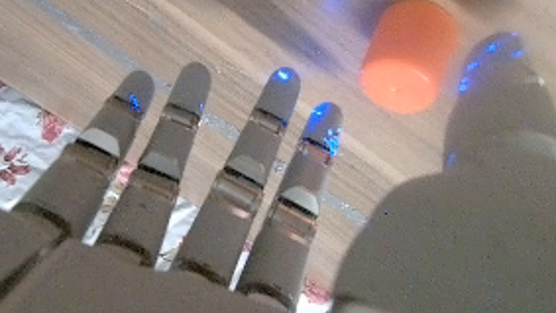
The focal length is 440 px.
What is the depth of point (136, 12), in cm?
23.9
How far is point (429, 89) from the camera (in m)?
0.14
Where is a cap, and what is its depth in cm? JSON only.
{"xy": [407, 50], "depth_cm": 14.0}
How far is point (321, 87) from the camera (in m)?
0.21
